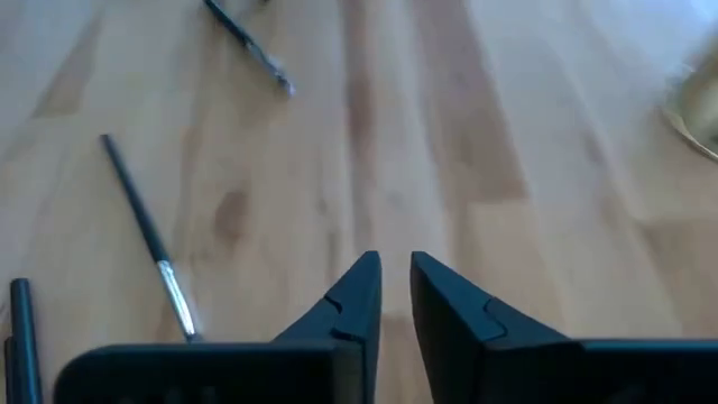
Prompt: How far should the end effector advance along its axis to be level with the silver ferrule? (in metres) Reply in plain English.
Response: Around 0.047 m to go.

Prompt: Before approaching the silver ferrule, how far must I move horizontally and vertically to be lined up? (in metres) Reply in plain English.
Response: Just 0.098 m left and 0.052 m down.

